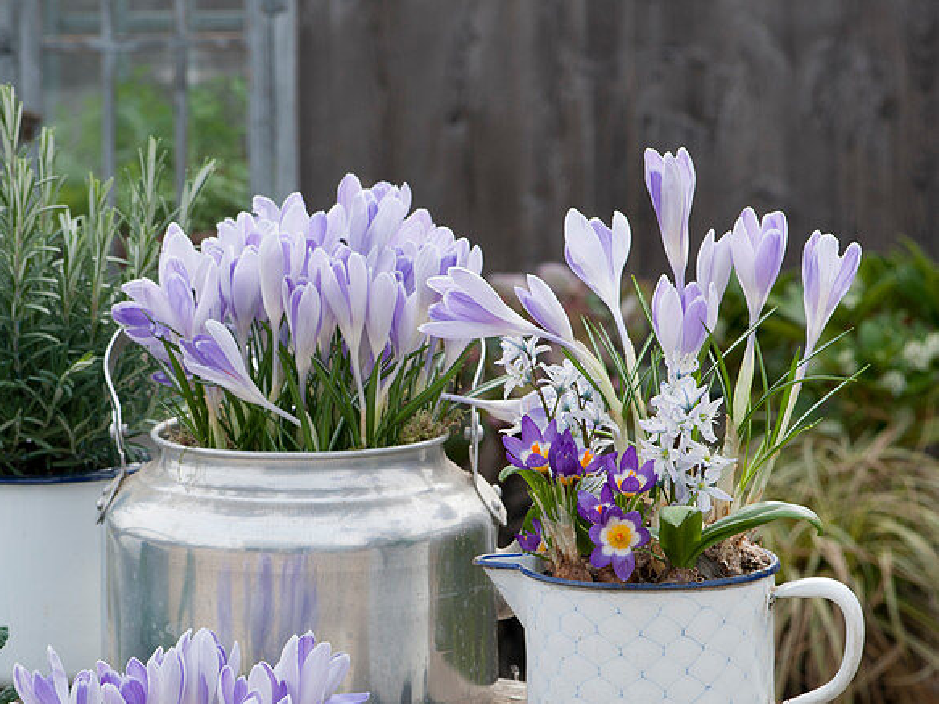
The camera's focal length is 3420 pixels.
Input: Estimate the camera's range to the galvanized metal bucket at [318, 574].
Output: approx. 151.6 cm
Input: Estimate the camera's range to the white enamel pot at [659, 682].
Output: approx. 144.6 cm
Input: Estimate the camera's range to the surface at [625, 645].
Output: approx. 144.6 cm
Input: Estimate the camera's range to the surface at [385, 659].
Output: approx. 153.8 cm
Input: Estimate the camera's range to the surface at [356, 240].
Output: approx. 154.9 cm
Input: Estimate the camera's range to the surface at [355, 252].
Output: approx. 151.8 cm
